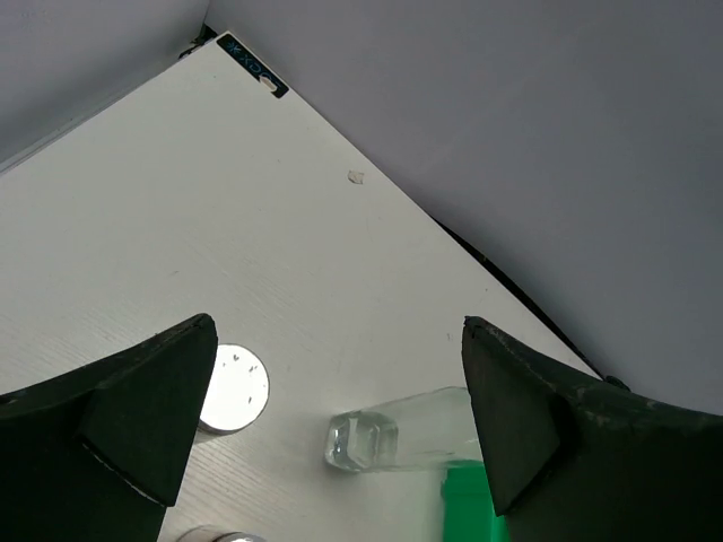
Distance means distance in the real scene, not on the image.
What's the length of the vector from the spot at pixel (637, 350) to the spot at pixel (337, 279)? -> About 591 millimetres.
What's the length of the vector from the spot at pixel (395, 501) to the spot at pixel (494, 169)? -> About 466 millimetres.
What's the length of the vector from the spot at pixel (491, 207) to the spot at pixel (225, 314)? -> About 450 millimetres.
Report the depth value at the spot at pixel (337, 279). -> About 562 millimetres.
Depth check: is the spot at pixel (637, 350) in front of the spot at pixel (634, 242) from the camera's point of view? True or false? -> False.
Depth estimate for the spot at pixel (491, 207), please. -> About 700 millimetres.
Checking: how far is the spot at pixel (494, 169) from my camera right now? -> About 651 millimetres.
